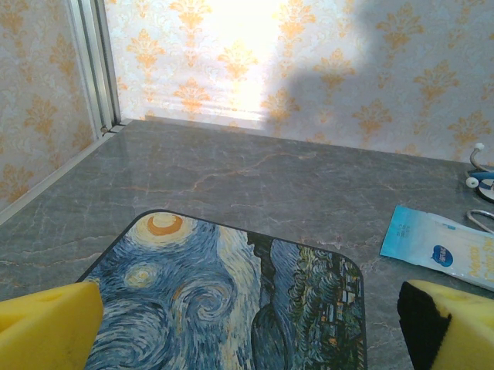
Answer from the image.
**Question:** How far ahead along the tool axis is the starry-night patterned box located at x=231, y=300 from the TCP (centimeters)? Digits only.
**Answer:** 2.9

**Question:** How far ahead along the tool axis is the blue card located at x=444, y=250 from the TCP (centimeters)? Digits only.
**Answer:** 14.7

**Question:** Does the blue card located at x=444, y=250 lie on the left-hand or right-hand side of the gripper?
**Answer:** right

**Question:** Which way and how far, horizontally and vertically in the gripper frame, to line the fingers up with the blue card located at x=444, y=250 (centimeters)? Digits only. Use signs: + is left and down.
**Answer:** [-17.3, 9.5]

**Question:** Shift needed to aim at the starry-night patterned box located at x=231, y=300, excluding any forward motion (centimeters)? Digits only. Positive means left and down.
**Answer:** [0.7, 3.2]

